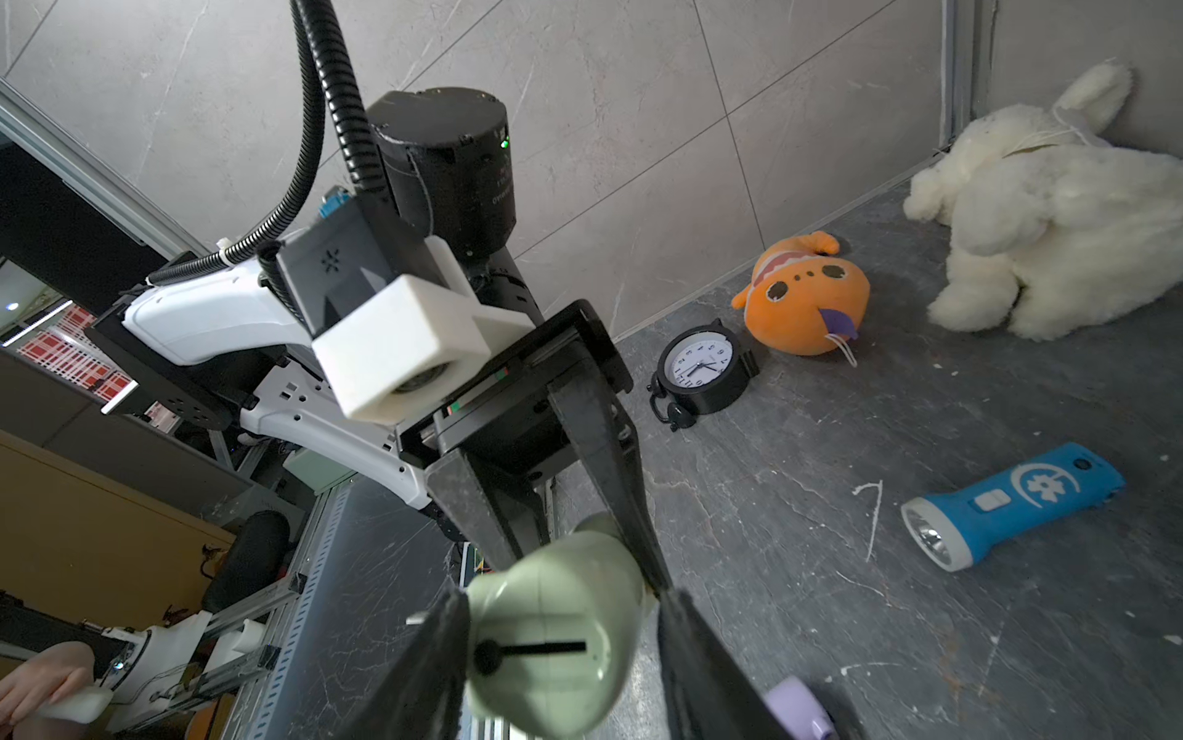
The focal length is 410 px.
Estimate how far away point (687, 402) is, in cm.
50.4
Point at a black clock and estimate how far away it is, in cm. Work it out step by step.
Position in the image: (704, 374)
Opposite edges: (669, 343), (723, 408)
Size in pixels = √((723 − 669)² + (408 − 343)²) = 85 px
True size ≈ 10.7 cm
Depth = focal length × true size ÷ size in pixels = 410 × 10.7 ÷ 85 = 51.6 cm
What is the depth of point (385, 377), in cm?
9.5
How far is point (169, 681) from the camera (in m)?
0.70
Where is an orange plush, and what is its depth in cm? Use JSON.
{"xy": [803, 301], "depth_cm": 41.5}
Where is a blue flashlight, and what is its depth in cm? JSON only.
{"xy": [963, 522], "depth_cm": 28.3}
